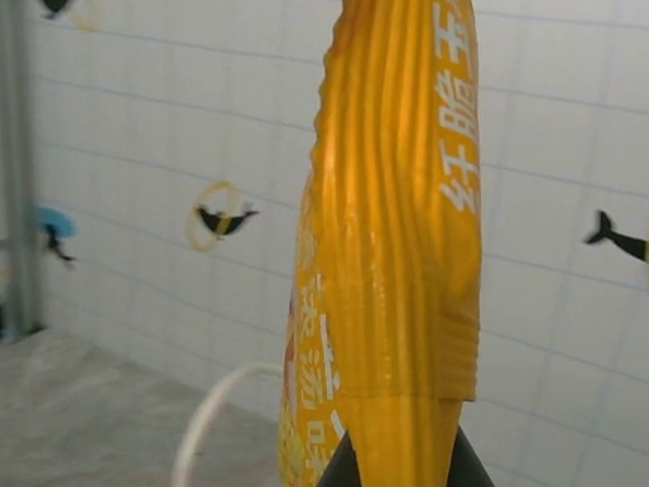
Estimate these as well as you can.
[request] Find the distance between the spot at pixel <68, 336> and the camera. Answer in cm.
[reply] Approximately 92.5 centimeters.
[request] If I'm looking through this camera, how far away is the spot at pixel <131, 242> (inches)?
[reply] 33.1 inches or so.
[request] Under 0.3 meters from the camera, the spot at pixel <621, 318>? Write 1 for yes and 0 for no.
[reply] 0
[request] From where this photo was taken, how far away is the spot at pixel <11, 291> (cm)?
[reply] Somewhere near 94.4 centimeters.
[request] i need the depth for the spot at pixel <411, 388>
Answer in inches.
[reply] The camera is 2.6 inches from the spot at pixel <411, 388>.
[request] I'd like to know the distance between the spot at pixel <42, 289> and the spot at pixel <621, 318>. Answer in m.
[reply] Close to 0.833 meters.
